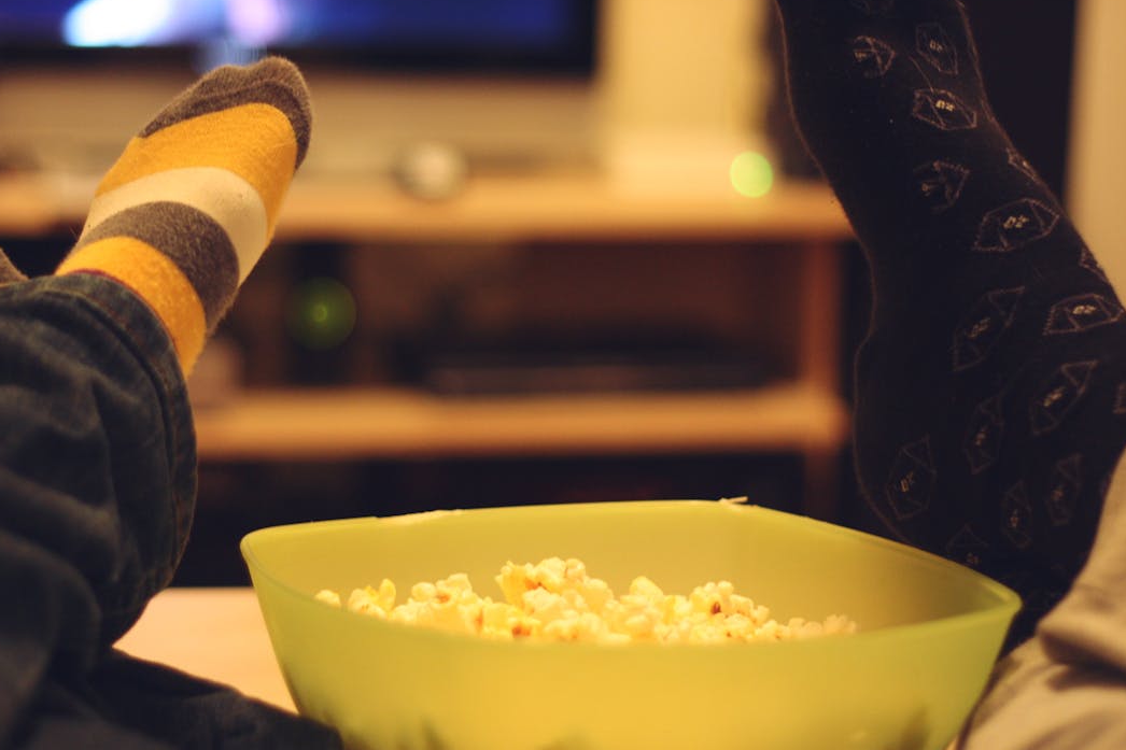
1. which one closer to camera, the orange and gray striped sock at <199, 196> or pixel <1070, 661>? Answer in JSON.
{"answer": "pixel <1070, 661>"}
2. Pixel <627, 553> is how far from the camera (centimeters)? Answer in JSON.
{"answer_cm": 127.0}
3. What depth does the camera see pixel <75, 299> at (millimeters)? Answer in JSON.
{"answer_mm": 1081}
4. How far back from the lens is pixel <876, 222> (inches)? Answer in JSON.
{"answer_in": 63.9}
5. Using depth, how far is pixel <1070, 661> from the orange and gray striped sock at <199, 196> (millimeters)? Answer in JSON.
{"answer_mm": 572}
